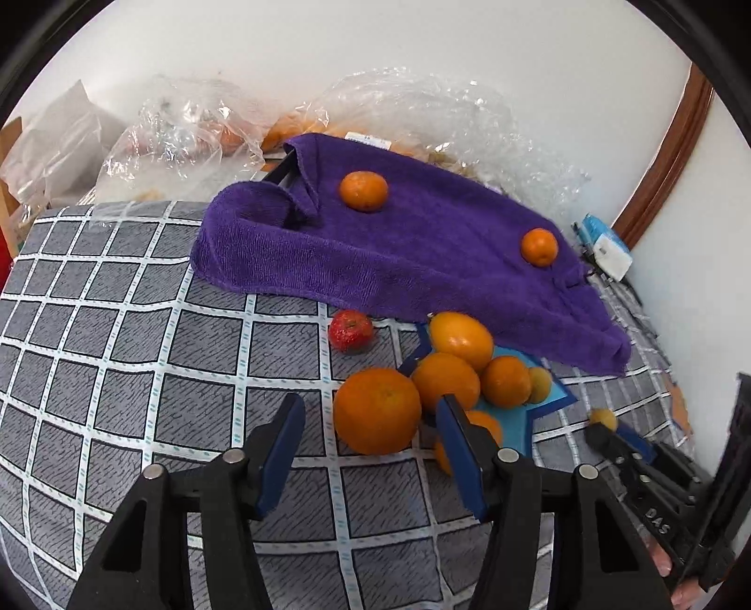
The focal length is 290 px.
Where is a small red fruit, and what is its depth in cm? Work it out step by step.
Location: (350, 329)
Edge pixels: (328, 330), (373, 330)
Size in pixels = 373 − 328 = 45 px
Physical size ≈ 2.3 cm
Distance = focal length × physical size ÷ size in pixels = 290 × 2.3 ÷ 45 = 14.8 cm
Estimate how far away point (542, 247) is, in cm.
25.3
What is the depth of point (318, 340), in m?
0.153
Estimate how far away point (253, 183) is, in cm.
15.6
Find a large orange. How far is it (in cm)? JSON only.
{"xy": [376, 405], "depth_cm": 11.3}
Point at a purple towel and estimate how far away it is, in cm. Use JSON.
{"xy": [441, 244], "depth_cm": 23.8}
